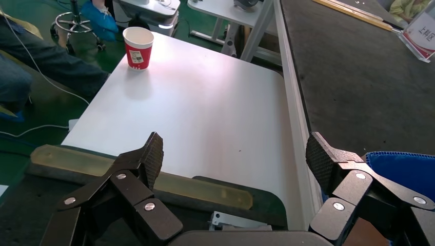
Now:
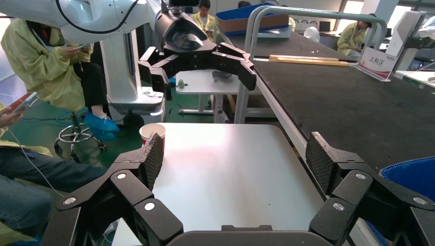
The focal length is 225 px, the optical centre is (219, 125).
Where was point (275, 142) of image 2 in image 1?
[272, 91]
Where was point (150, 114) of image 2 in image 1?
[158, 26]
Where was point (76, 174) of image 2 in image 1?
[65, 65]
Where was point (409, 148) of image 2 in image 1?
[410, 140]
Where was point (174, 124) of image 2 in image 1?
[172, 39]
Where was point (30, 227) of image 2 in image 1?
[8, 102]
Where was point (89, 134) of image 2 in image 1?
[88, 27]
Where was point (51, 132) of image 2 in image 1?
[49, 13]
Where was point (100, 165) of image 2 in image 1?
[95, 64]
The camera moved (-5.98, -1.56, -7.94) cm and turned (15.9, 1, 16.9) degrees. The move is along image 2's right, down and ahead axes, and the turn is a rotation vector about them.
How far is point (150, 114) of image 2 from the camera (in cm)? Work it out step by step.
In image 1: (158, 26)
Lens distortion: small
Without the rotation = (158, 26) rotated by (-15.9, -1, -16.9) degrees = (142, 113)
Parallax in x = 142 - 150 = -8 px, too small to triangulate
Depth by eye: about 232.8 cm
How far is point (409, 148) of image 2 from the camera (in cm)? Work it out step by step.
In image 1: (410, 140)
Lens distortion: small
Without the rotation = (410, 140) rotated by (-15.9, -1, -16.9) degrees = (413, 146)
Parallax in x = 413 - 409 = 4 px, too small to triangulate
Depth by eye: about 53.5 cm
